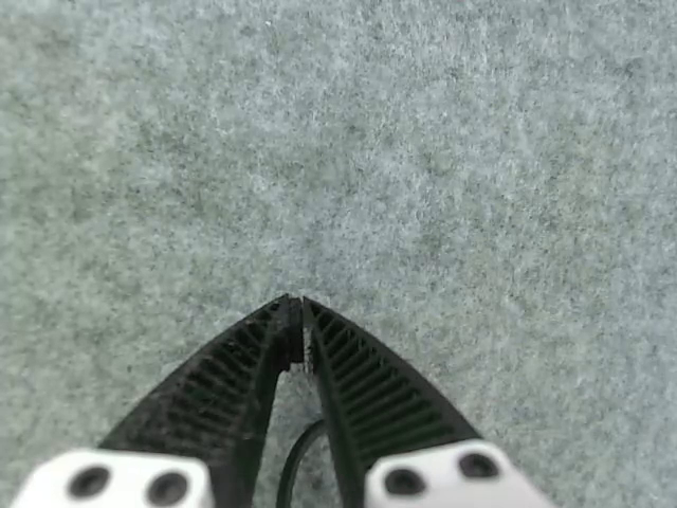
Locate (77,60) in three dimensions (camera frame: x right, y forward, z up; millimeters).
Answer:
(-70, 133, 52)

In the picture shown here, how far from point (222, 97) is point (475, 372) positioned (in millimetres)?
107

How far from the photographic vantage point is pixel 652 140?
152mm

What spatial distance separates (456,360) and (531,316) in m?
0.03

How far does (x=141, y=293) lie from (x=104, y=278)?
0.01m

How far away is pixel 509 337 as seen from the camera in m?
0.14

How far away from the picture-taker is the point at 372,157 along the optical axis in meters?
0.14

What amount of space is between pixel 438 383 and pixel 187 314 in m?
0.07

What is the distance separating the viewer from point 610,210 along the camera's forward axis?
14.9 cm

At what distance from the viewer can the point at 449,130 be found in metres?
0.14

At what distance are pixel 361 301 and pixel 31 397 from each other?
91 millimetres

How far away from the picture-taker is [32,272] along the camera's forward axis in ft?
0.42

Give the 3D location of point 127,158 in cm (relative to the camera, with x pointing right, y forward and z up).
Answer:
(-5.6, 13.3, 2.5)

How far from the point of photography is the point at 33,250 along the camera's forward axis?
128 millimetres

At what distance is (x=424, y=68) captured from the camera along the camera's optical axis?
143 millimetres

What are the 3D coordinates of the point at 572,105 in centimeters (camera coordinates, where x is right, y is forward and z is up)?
(7.5, 15.0, 4.4)

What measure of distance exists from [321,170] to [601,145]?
3.47 inches

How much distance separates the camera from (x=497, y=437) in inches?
5.54
